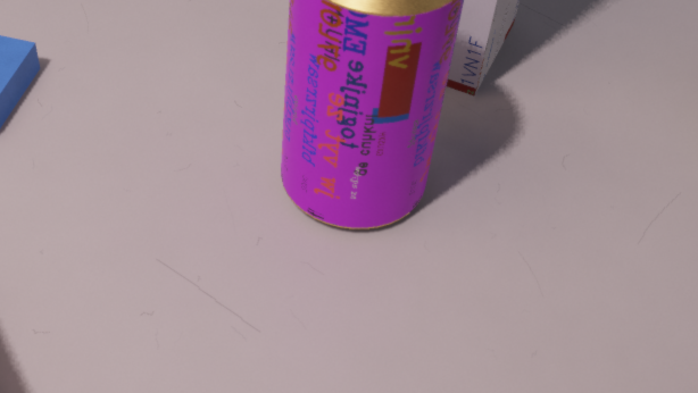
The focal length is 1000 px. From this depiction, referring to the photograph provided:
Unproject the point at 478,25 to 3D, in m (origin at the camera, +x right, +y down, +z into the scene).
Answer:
(0.061, -0.081, 0.477)

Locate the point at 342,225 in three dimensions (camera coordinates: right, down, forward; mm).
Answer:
(-3, 13, 432)

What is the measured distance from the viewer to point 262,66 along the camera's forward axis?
508 millimetres

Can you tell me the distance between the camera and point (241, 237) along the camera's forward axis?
0.429 meters

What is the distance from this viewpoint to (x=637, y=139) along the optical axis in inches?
19.50

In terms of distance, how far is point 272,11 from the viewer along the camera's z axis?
21.26 inches

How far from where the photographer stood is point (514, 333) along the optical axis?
40.7 centimetres

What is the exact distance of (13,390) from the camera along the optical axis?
14.54 inches

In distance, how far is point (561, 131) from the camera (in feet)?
1.622

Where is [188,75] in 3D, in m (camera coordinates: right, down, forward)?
(-0.080, -0.060, 0.499)

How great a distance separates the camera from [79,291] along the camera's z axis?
1.321 feet

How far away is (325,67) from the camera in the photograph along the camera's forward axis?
37.4 centimetres
